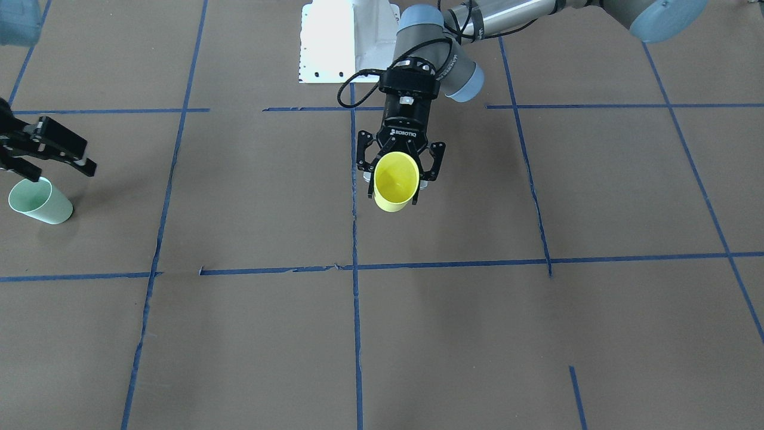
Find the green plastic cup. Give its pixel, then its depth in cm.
(46, 204), 78.6 cm
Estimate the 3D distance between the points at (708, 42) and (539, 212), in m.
0.770
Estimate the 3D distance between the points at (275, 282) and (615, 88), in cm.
96.7
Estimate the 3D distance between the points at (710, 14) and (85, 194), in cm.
170.2
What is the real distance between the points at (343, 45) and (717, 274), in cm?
97.7
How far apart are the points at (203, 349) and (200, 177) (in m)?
0.367
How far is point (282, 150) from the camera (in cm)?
93.7
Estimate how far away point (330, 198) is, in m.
0.895
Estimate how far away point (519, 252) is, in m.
0.863
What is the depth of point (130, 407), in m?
0.718
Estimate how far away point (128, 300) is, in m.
0.787
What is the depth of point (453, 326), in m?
0.796
